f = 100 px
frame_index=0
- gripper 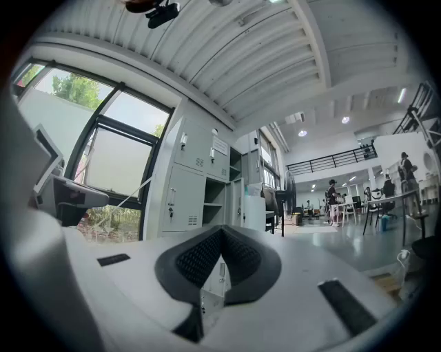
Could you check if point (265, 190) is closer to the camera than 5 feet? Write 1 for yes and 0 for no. 0
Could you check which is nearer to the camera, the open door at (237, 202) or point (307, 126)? the open door at (237, 202)
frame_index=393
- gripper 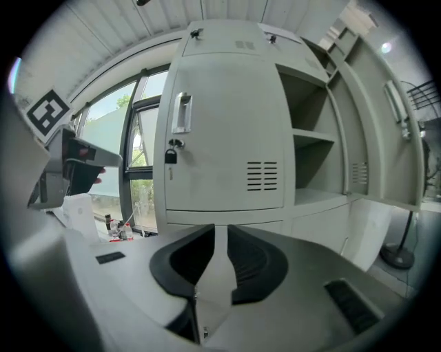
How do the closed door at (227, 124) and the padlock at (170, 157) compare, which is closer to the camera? the padlock
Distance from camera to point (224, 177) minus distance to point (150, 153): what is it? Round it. -3 feet
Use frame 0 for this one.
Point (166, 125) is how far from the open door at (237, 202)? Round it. 5 feet
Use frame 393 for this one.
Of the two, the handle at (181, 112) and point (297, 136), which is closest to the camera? the handle at (181, 112)
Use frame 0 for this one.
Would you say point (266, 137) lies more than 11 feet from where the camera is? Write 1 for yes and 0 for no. 1
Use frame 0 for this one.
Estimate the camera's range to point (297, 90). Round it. 4 feet
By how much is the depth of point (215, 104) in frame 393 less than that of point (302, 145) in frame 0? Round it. 17 feet
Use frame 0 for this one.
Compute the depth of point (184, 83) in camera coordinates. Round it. 4 feet
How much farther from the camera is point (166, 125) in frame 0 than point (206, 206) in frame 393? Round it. 4 feet
